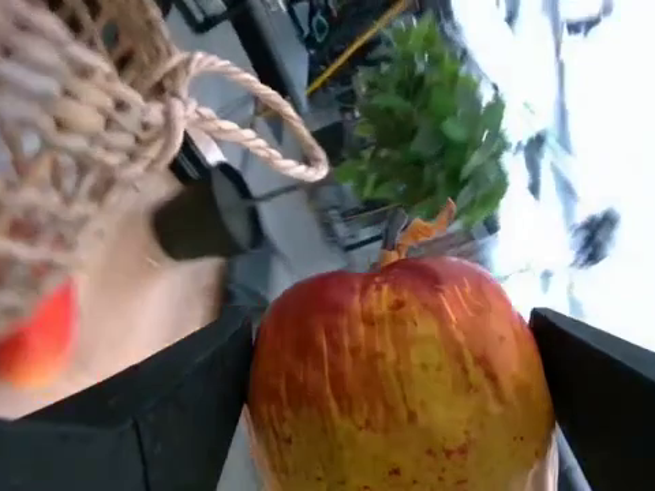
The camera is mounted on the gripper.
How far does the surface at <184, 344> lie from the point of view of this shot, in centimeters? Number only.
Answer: 8.4
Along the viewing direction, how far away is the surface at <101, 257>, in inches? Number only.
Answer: 17.5
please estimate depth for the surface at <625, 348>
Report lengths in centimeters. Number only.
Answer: 7.7
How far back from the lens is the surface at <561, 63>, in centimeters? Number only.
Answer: 386.2
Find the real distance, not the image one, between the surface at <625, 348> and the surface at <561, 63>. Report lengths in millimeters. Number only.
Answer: 4638
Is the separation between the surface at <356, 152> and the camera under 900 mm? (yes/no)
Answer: yes
